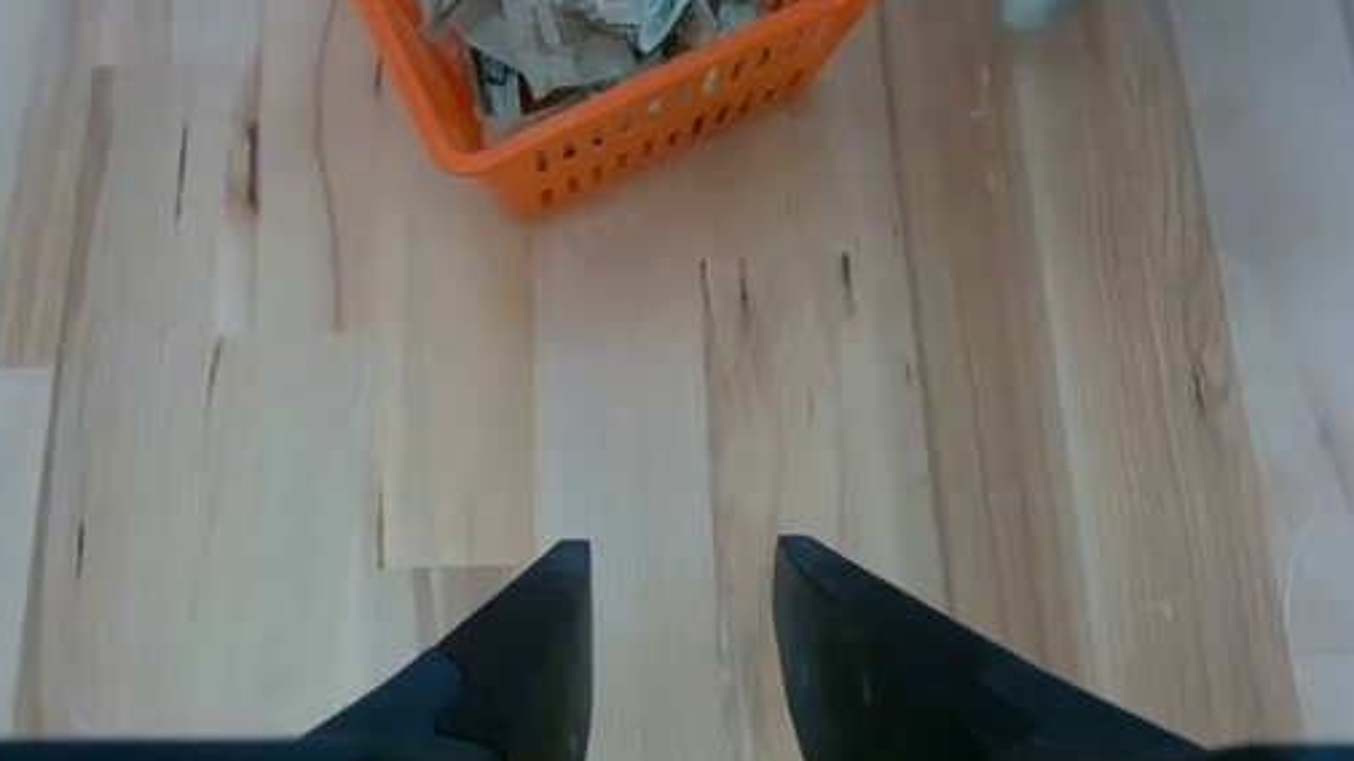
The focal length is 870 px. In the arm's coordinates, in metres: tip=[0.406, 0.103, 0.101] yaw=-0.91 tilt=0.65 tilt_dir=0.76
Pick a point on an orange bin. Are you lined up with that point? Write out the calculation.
Orange bin: pixel (639, 121)
Going straight down, the gripper lands at: (692, 632)
Offset right in the image ≈ -0.008 m
Offset up in the image ≈ 0.110 m
Image right, in the arm's axes = (cos(yaw), sin(yaw)) = (cos(-0.91), sin(-0.91)) = (0.614, -0.790)
Image up, in the arm's axes = (-sin(yaw), cos(yaw)) = (0.790, 0.614)
Move = offset right × image right + offset up × image up = -0.008 × (0.614, -0.790) + 0.110 × (0.790, 0.614) = (0.082, 0.074) m
Target = tip + move = (0.406, 0.103) + (0.082, 0.074) = (0.488, 0.177) m
Length of the move = √(0.082² + 0.074²) = 0.110 m
Lined up (within 0.02 m)? 0.110 ≥ 0.02, so no
